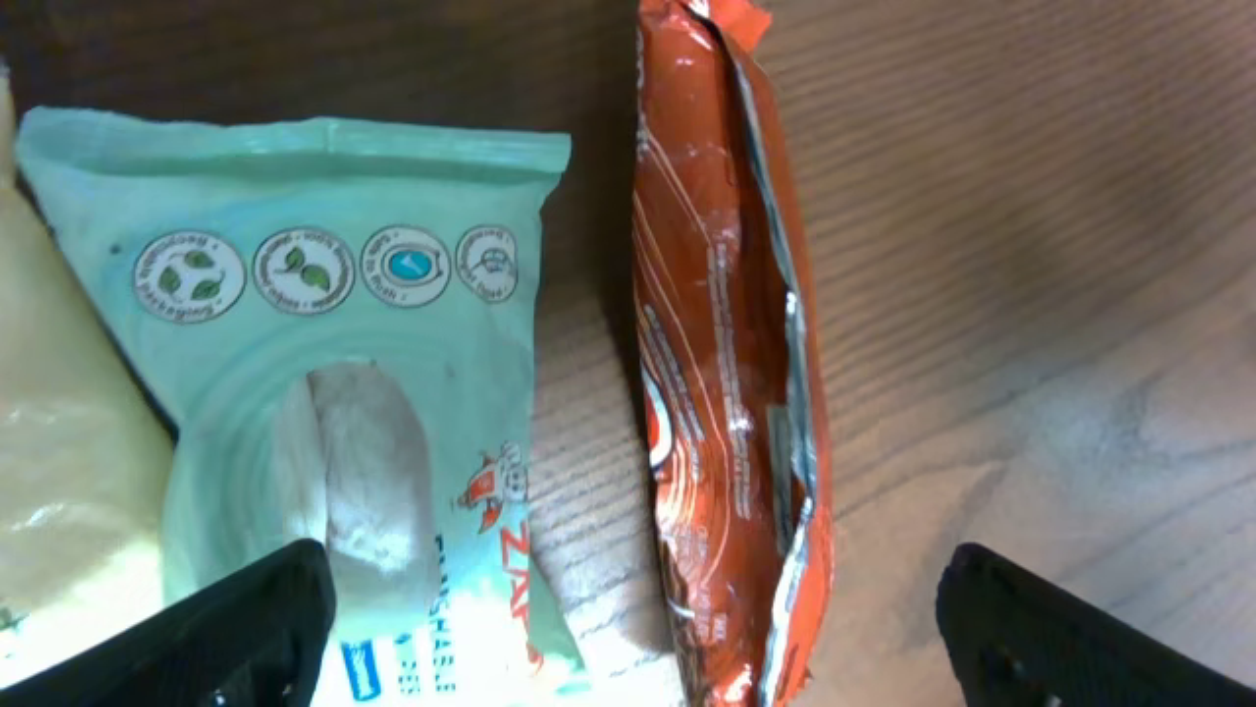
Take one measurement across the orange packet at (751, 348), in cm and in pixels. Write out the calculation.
Physical span: about 3.5 cm
Edge pixels: (644, 358), (816, 342)
Span in pixels = sqrt((816 - 644)^2 + (358 - 342)^2) = 173 px
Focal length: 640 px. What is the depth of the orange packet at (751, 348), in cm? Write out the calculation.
Depth = focal length * physical span / span in pixels = 640 * 3.5 / 173 = 12.9 cm
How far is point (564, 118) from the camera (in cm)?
13.8
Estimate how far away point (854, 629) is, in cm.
18.0
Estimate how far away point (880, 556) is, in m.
0.18
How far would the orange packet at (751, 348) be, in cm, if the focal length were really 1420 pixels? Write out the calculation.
Depth = focal length * physical span / span in pixels = 1420 * 3.5 / 173 = 28.7 cm
